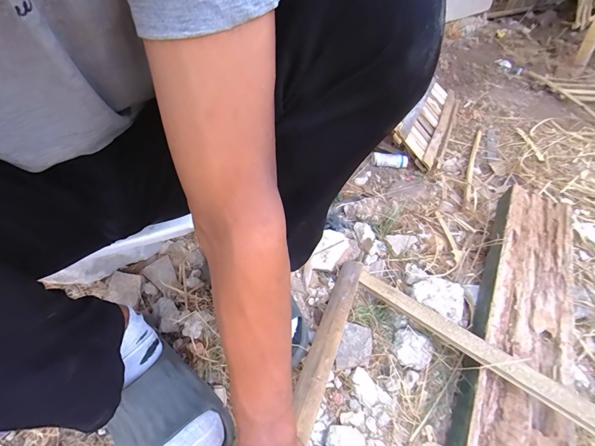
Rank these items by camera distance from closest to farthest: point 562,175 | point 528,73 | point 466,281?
point 466,281 → point 562,175 → point 528,73

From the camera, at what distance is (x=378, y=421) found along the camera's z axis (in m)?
0.375

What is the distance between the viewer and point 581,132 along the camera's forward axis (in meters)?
0.933

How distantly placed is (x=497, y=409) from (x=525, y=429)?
0.100 ft

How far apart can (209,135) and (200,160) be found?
0.058ft

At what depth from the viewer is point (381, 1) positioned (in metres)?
0.158

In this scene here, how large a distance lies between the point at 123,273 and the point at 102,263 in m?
0.044

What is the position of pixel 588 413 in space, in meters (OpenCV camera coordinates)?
(0.304, 0.199, 0.303)

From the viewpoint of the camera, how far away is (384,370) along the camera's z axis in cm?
41.1

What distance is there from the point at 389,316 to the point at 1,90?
19.68 inches

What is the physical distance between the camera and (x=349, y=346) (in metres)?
0.425

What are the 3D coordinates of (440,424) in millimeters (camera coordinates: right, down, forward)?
(186, 262, 377)

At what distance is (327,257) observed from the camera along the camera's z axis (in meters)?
0.541

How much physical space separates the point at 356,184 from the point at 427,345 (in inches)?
15.51

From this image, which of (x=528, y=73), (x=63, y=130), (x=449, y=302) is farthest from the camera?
(x=528, y=73)

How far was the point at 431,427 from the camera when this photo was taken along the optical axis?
36.8 cm

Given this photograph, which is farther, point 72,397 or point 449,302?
point 449,302

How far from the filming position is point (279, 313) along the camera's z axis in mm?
233

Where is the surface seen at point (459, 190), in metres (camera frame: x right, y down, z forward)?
(0.400, -0.080, 0.714)

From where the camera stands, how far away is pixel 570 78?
4.013 ft

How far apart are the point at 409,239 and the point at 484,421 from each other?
31.3 centimetres

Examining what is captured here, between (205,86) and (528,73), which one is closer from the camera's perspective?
(205,86)

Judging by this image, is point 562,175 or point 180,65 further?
point 562,175
